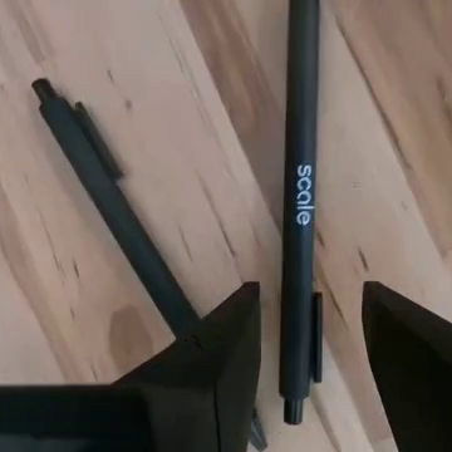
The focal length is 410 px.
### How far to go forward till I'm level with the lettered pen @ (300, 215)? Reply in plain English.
In the pointing direction, the distance still to close between the jaws and the lettered pen @ (300, 215) is 0.022 meters.

